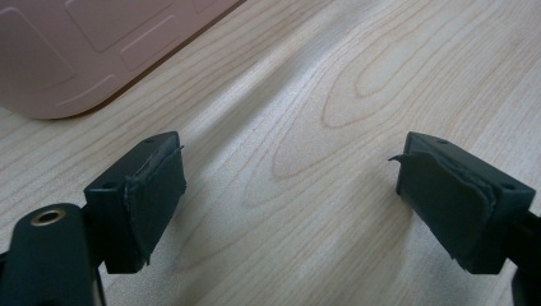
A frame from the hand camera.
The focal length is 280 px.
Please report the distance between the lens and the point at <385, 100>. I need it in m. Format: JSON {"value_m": 0.122}
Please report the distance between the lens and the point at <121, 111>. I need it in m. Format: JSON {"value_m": 0.118}
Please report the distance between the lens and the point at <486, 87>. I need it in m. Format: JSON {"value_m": 0.126}
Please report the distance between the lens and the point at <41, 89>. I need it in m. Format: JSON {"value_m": 0.096}
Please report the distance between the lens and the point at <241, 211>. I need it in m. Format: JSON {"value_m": 0.100}
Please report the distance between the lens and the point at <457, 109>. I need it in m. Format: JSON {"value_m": 0.121}
